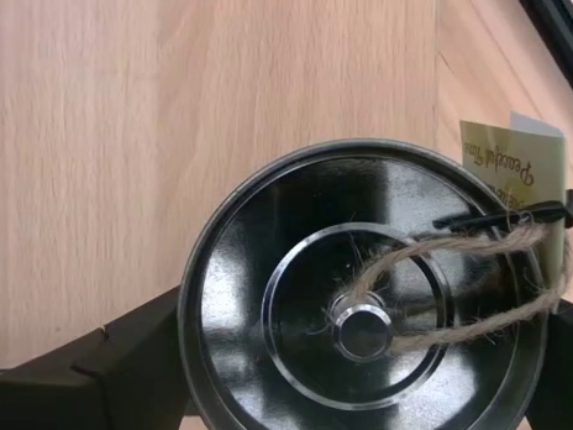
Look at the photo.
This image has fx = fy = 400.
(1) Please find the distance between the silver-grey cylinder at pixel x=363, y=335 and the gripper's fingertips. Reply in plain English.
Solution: My estimate: 28 mm.
